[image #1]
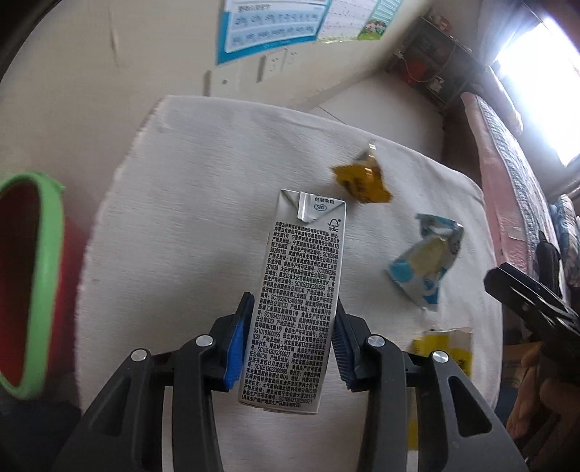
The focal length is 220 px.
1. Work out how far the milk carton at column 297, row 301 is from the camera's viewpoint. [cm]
9.6 centimetres
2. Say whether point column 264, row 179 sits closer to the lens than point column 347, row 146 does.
Yes
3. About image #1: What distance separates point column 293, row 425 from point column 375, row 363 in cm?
11.6 centimetres
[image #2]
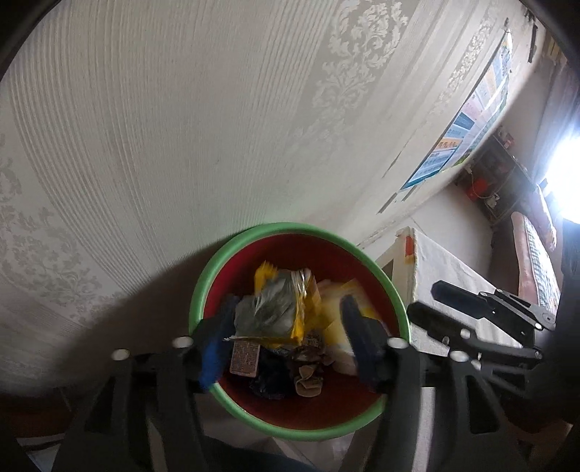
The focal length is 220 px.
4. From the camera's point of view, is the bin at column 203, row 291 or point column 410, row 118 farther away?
Point column 410, row 118
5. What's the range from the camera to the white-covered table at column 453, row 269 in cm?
35.7 centimetres
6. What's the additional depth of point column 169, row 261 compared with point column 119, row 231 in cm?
6.9 centimetres
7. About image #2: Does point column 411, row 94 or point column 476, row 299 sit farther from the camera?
Point column 411, row 94
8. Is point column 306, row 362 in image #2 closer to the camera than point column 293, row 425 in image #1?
No
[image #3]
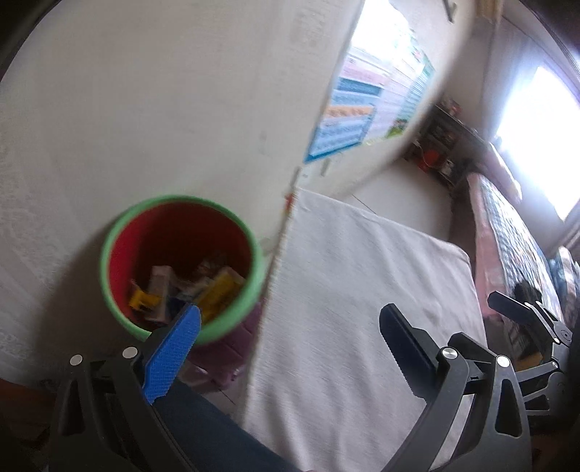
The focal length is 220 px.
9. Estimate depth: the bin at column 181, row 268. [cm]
43.5 centimetres
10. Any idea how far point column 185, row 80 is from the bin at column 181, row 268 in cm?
36.1 centimetres
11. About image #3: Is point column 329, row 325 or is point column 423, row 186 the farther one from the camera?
Point column 423, row 186
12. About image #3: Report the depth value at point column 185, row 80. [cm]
21.4 centimetres
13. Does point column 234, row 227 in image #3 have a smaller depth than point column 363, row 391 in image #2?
No
